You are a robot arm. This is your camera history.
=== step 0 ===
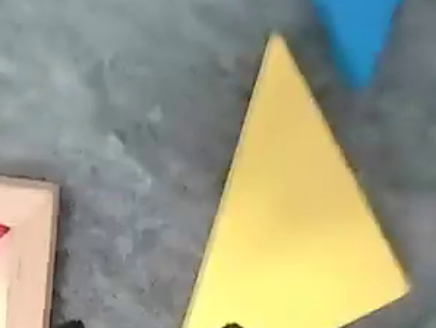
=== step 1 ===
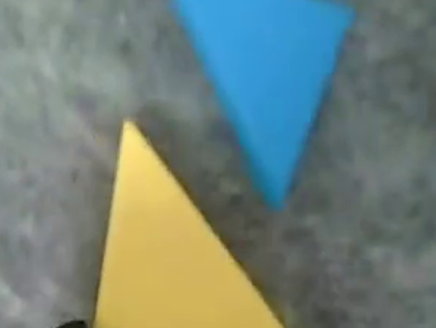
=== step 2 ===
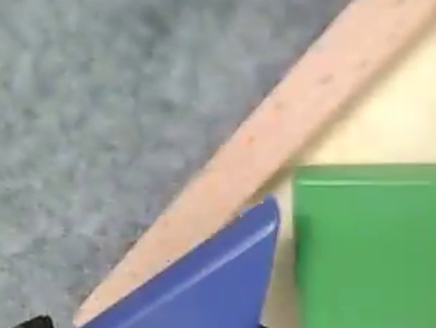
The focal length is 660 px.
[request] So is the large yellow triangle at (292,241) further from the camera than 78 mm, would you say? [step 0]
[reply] yep
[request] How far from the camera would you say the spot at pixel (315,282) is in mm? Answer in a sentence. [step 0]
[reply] From the lens, the spot at pixel (315,282) is about 163 mm away.
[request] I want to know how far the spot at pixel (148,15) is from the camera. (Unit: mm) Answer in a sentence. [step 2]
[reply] Looking through the camera, the spot at pixel (148,15) is about 126 mm away.
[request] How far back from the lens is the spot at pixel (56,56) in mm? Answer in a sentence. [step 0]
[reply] The camera is separated from the spot at pixel (56,56) by 156 mm.
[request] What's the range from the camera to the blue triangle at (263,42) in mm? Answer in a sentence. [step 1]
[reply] The camera sees the blue triangle at (263,42) at a depth of 116 mm.
